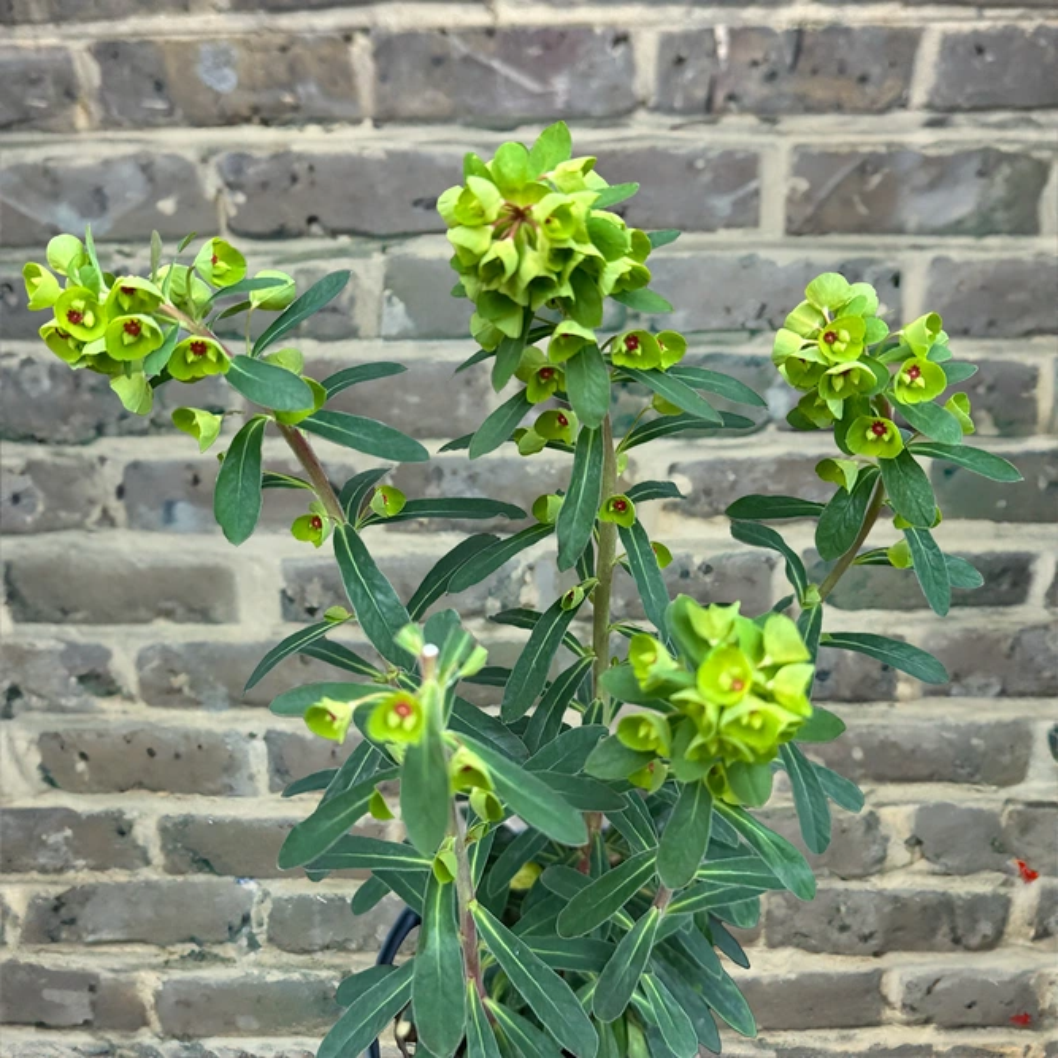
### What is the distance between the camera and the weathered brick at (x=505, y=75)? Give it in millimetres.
1086

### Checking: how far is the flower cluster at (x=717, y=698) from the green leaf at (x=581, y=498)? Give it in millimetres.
181

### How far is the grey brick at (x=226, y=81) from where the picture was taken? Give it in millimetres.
1089

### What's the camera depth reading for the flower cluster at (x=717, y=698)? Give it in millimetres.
639

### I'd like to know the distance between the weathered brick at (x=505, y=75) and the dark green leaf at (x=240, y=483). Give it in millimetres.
495

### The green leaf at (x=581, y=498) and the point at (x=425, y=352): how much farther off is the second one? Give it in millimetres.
404

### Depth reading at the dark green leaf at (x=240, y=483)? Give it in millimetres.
769

